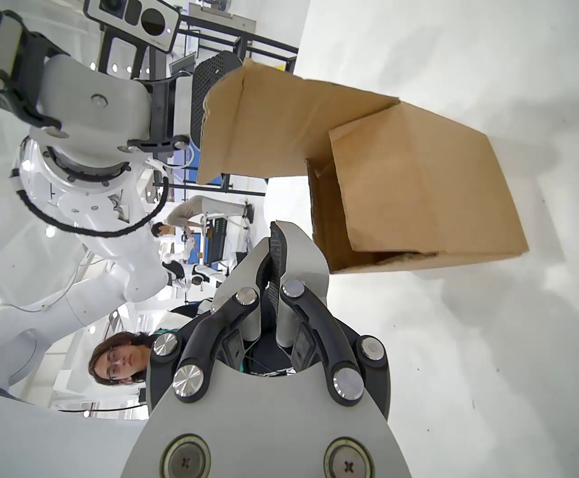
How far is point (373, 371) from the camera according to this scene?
0.063m

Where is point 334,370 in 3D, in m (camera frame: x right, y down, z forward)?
(0.016, 0.036, 0.058)

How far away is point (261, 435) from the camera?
0.161 feet

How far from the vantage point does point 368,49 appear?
224 millimetres

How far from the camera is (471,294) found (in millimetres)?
134

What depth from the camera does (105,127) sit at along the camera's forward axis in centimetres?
12.4

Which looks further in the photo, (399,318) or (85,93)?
(399,318)

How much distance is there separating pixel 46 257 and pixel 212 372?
4.601 m

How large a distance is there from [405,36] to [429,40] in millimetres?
32

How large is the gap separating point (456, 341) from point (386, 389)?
4.99 inches

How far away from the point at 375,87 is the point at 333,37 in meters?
0.146

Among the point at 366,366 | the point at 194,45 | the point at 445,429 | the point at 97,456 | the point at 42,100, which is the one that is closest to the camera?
the point at 366,366

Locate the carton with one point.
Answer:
[407, 189]

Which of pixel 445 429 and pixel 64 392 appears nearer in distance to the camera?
pixel 445 429

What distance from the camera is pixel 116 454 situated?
0.272 meters

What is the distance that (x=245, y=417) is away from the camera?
5.2 centimetres

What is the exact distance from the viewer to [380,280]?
210 millimetres

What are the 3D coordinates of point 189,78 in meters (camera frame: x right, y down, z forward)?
(-0.053, -0.097, 0.129)
